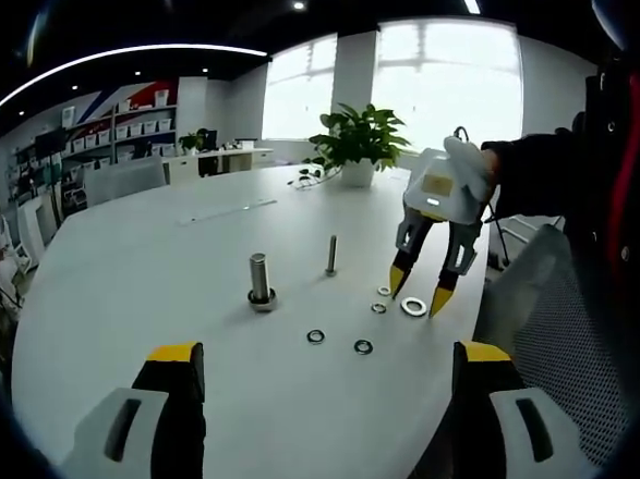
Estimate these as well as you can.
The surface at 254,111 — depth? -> around 434.4 cm
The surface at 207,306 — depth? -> around 25.3 cm
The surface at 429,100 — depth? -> around 209.3 cm
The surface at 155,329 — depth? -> around 20.2 cm
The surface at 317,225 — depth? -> around 52.2 cm
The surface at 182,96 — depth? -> around 397.4 cm
